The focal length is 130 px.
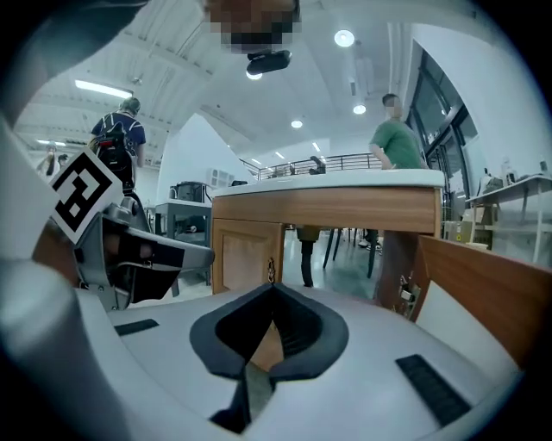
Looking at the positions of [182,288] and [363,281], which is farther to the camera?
[182,288]

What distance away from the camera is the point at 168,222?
2.608ft

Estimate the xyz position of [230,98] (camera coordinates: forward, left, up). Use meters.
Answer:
(3.107, 1.345, 3.693)

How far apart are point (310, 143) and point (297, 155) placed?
86.0 centimetres

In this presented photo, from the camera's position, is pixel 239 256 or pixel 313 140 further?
pixel 313 140

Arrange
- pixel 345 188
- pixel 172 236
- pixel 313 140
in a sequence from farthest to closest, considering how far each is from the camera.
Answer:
pixel 313 140, pixel 172 236, pixel 345 188

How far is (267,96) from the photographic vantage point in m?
3.17

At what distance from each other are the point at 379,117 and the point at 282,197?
6.24 meters

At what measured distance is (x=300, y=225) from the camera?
256mm

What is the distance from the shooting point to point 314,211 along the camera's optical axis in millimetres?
237

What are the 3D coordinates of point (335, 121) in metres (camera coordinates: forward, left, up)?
(4.090, -2.385, 3.726)

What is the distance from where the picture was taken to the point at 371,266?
75.0 centimetres

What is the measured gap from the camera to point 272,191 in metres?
0.29

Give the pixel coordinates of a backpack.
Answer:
[119,127]

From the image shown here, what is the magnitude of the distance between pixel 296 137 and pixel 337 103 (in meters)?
2.23

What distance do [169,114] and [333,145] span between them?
593.4cm

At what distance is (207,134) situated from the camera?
3187 mm

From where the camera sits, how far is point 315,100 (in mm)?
3338
